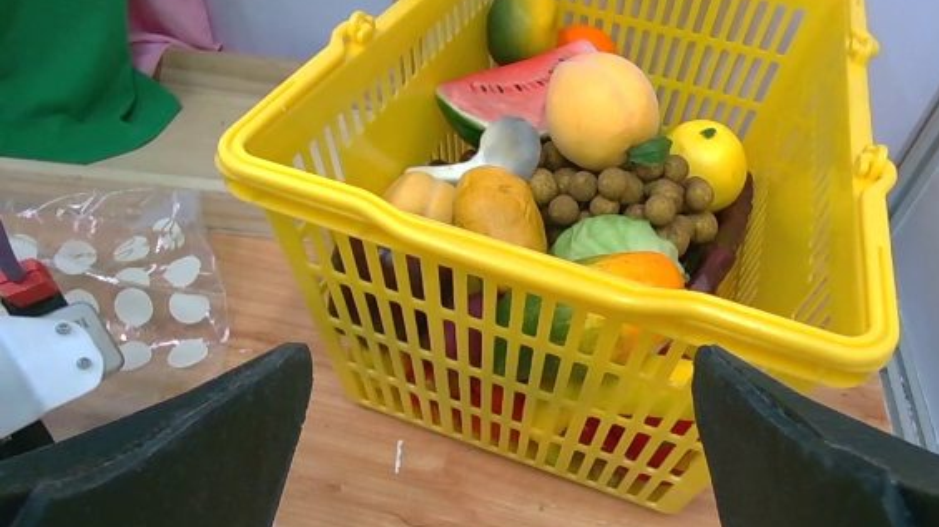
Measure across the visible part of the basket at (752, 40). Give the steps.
Real size: about 47.0 cm
Edges: (342, 381), (863, 15)
Apparent size = sqrt((863 - 342)^2 + (381 - 15)^2) = 637 px
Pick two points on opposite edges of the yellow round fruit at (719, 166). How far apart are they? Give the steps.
Real size: about 7.6 cm
Edges: (689, 121), (738, 195)
Apparent size = sqrt((738 - 689)^2 + (195 - 121)^2) = 89 px
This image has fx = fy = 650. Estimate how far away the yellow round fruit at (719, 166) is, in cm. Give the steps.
Distance = focal length * real size / apparent size = 650 * 7.6 / 89 = 55.5 cm
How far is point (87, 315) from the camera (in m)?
0.332
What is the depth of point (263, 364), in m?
0.129
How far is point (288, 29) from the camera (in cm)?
72.6
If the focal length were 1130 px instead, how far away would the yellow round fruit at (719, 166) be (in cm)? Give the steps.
Distance = focal length * real size / apparent size = 1130 * 7.6 / 89 = 96.5 cm
